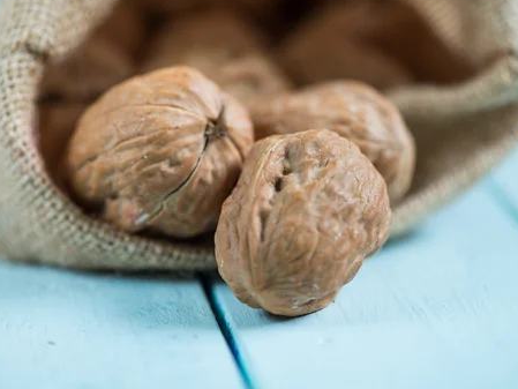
the walnut at (159,151) measured width:
34 millimeters.
grip width for the ridged walnut surface at (301,222):
36 millimeters.
3D dist the ridged walnut surface at (301,222) to the walnut at (159,151):
36 millimeters.
depth of the walnut at (159,151):
251 millimeters.
